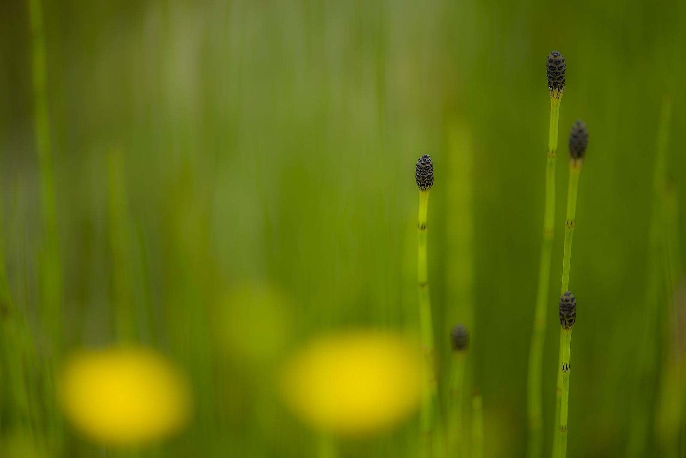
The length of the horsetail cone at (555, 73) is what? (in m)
0.012
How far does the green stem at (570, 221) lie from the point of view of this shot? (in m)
0.163
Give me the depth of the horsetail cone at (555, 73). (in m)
0.155
